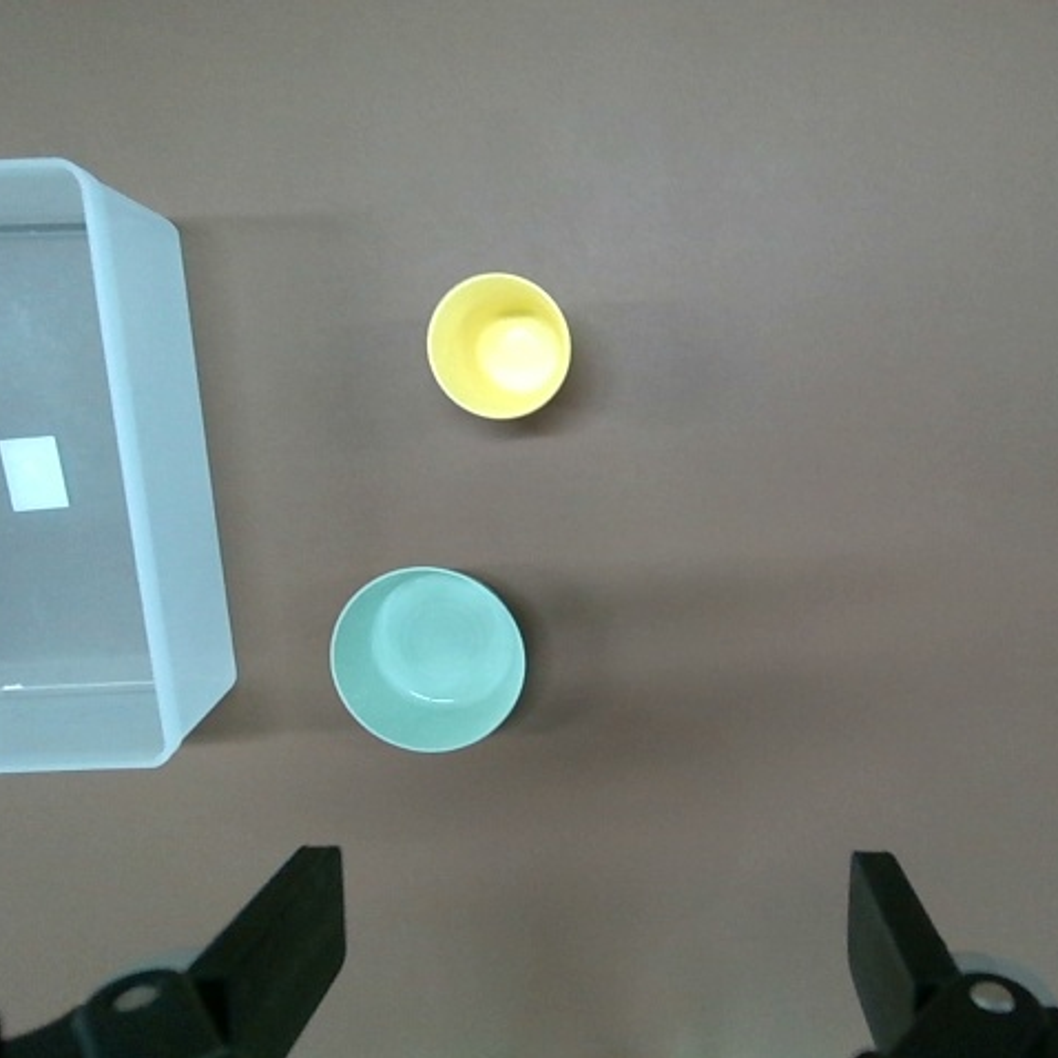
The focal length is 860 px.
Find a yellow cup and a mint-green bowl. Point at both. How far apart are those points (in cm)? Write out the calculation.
Yellow cup: pixel (499, 333), depth: about 53.2 cm
Mint-green bowl: pixel (423, 647), depth: about 57.7 cm
Offset across the image: about 20.9 cm
Depth offset = 57.7 - 53.2 = 4.5 cm
Distance = sqrt(offset across the image^2 + depth offset^2) = sqrt(20.9^2 + 4.5^2) = 21.4 cm
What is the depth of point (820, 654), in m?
0.59
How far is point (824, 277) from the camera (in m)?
0.54
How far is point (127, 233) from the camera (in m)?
0.45
